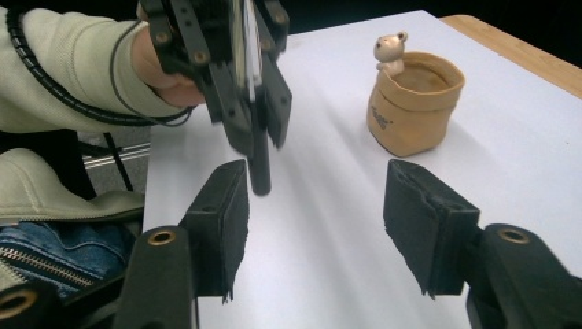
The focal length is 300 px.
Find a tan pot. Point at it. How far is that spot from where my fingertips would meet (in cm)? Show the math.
Where the fingertips would meet: pixel (313, 187), depth: about 11.2 cm
Tan pot: pixel (415, 96), depth: about 25.1 cm
Ahead = object depth - fingertip depth = 25.1 - 11.2 = 13.9 cm
Right of the fingertips: about 9.7 cm
Down from the fingertips: about -6.6 cm
Distance = sqrt(ahead^2 + right^2 + down^2) = sqrt(13.9^2 + 9.7^2 + (-6.6)^2) = 18.2 cm
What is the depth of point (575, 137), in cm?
30.4
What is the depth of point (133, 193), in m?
0.372
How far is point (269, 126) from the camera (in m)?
0.142
